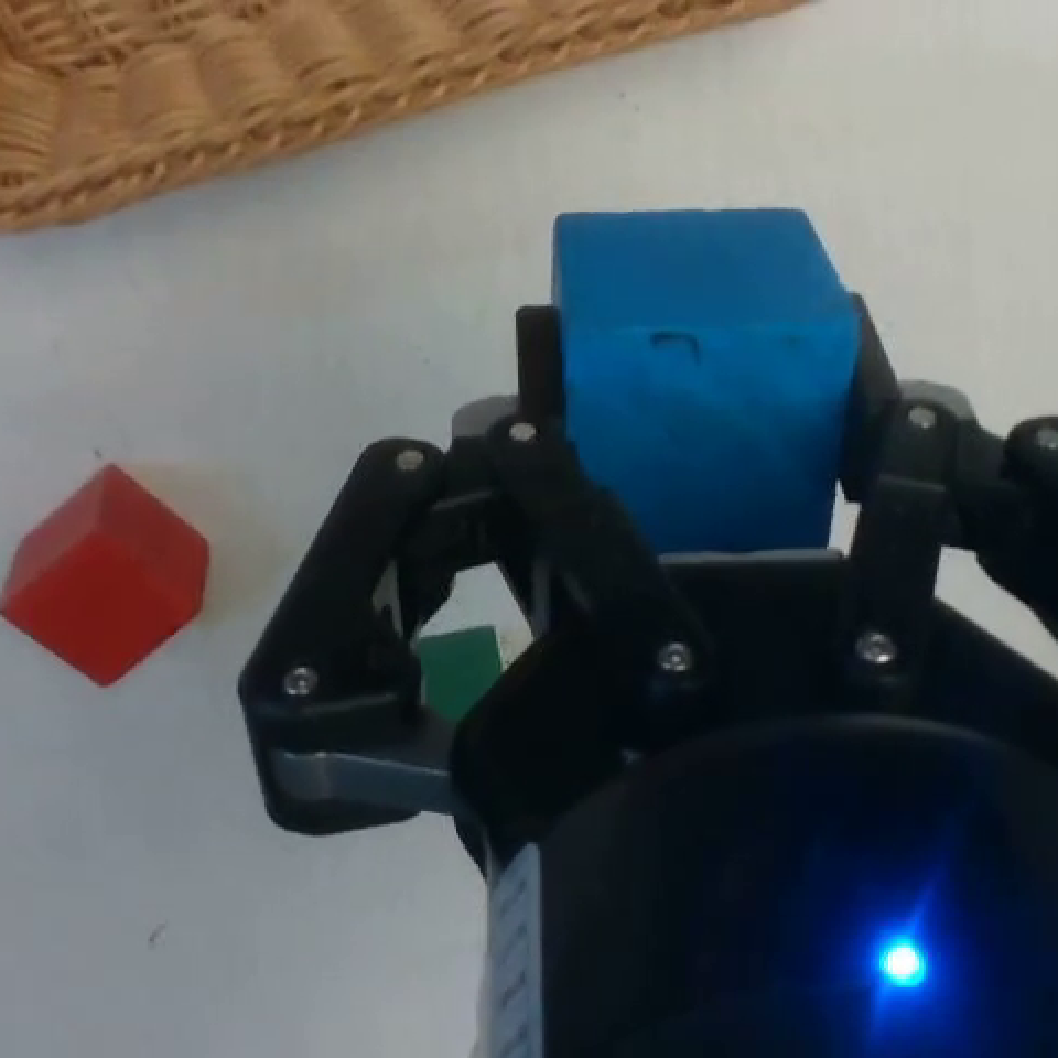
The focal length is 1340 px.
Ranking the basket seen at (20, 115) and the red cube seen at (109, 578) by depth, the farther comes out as the red cube.
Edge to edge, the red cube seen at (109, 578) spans 0.066 m.
